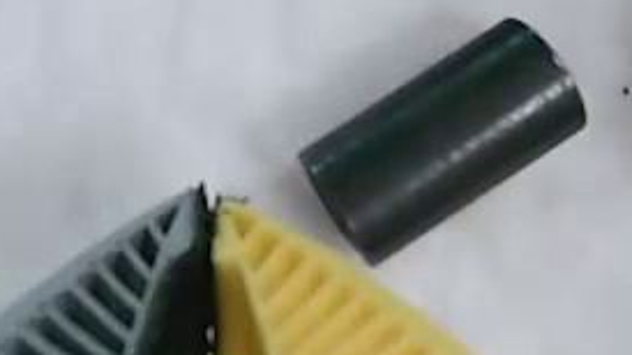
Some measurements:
[INFO] the lone black sleeve at x=441, y=137 width, estimated: 0.02 m
[INFO] the lone black sleeve at x=441, y=137 estimated length: 0.04 m
